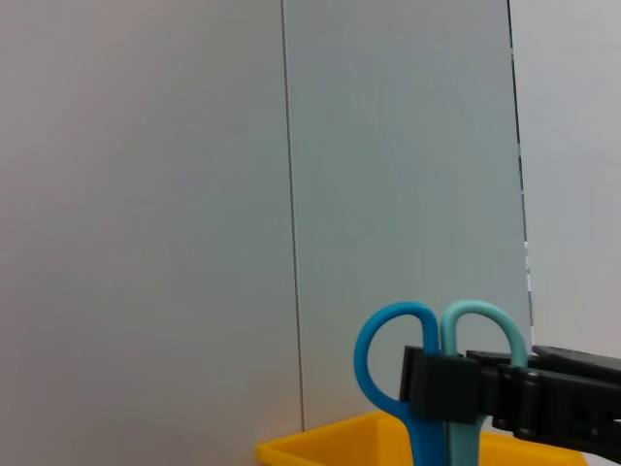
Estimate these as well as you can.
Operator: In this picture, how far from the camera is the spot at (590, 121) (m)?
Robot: About 0.707m.
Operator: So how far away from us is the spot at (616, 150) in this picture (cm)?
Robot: About 68.9cm.
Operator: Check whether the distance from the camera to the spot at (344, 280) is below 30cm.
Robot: Nope.
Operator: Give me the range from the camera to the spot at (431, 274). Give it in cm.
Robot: About 62.4cm.
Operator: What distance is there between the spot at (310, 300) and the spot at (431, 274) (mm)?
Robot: About 176mm.
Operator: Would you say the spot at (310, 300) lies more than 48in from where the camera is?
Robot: Nope.
